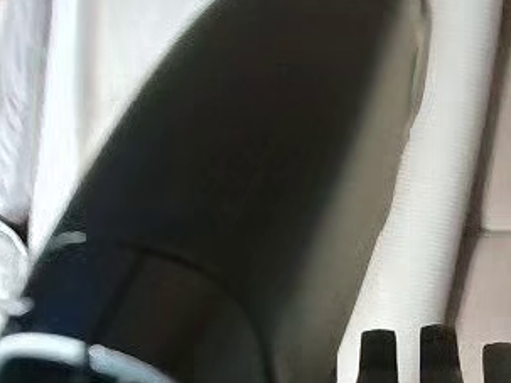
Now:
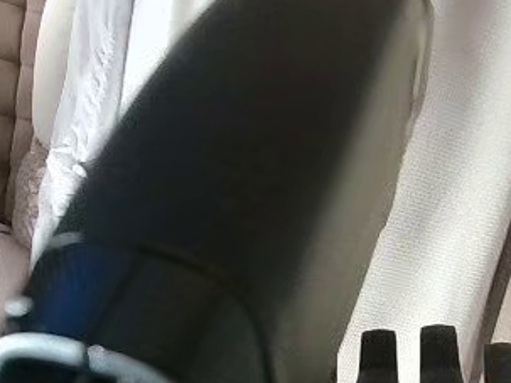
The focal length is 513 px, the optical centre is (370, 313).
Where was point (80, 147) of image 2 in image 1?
out of view
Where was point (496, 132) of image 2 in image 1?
[435, 155]
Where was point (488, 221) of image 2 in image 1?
[435, 253]
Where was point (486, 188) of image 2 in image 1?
[429, 216]
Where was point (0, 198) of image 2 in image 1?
out of view
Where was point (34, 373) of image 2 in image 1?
on the gripper
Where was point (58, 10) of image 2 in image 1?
out of view
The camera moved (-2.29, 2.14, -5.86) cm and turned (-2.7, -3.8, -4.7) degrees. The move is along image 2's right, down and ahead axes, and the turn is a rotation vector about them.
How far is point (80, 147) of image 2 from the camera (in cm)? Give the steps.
Same point in image 1: out of view, so can't triangulate
Depth ≈ 118.9 cm
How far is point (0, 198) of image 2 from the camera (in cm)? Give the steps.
Same point in image 1: out of view, so can't triangulate
Depth ≈ 193.8 cm
